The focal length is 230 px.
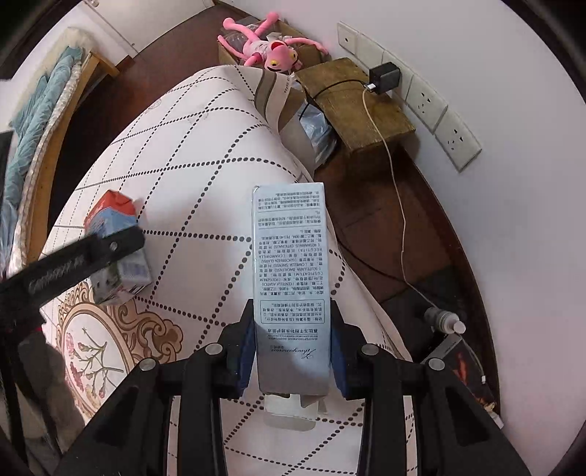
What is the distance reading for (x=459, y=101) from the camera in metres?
0.220

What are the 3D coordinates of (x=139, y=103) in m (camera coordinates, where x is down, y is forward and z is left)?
(-0.823, 0.861, 0.861)

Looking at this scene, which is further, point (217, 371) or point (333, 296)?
point (333, 296)

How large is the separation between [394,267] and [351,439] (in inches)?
18.36

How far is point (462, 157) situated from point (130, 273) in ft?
1.561

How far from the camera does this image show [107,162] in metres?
0.194

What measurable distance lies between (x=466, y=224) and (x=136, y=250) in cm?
54.2

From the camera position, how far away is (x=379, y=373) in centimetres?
6.1

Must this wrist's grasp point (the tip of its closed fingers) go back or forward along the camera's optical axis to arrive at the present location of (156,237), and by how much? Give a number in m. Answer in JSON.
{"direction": "forward", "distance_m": 0.027}

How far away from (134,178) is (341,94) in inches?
16.42

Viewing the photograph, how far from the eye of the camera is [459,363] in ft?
1.230

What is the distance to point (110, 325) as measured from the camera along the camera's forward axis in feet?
0.521

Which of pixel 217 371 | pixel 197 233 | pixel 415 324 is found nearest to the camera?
pixel 217 371

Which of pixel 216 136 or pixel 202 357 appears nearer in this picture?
pixel 202 357

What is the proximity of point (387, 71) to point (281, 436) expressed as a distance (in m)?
0.512

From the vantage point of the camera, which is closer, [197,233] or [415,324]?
[197,233]

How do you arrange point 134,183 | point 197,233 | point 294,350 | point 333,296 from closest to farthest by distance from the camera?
point 294,350 → point 333,296 → point 197,233 → point 134,183

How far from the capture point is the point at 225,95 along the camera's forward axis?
0.165 metres

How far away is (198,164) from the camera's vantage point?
0.156m

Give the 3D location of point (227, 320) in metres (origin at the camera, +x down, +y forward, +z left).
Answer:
(0.045, 0.135, 0.040)

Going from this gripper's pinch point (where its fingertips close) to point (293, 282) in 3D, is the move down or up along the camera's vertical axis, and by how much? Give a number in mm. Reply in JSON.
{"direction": "up", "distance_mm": 22}

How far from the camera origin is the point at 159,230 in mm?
156

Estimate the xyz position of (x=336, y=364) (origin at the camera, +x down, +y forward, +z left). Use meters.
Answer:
(0.046, 0.081, -0.018)

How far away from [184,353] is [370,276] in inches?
18.42

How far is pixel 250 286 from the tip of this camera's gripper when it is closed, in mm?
30

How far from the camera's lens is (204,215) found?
0.486ft

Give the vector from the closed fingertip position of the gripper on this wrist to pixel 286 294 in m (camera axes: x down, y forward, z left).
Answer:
(-0.016, -0.031, 0.003)
